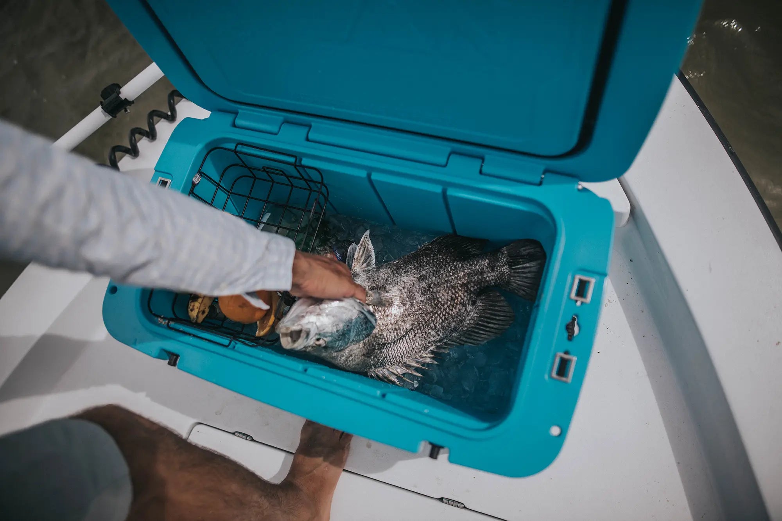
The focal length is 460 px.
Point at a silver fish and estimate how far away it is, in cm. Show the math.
Location: (416, 306)
Endpoints: (282, 346), (542, 264)
Size in the image = sqrt((542 - 282)^2 + (346 - 264)^2) = 273 px
True size ≈ 43.5 cm
Depth = focal length * true size / size in the image = 460 * 43.5 / 273 = 73.3 cm
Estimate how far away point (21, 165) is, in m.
0.34
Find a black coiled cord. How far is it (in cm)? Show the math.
Location: (146, 131)
Endpoints: (108, 165), (181, 95)
Size in the image = sqrt((181 - 108)^2 + (165 - 95)^2) = 101 px
True size ≈ 19.9 cm
Depth = focal length * true size / size in the image = 460 * 19.9 / 101 = 90.6 cm
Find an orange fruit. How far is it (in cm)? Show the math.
Location: (243, 307)
Endpoints: (219, 309), (270, 303)
Size in the image = sqrt((270 - 219)^2 + (309 - 303)^2) = 51 px
True size ≈ 7.4 cm
Depth = focal length * true size / size in the image = 460 * 7.4 / 51 = 66.7 cm
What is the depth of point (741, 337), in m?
0.66
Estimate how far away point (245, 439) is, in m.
0.80
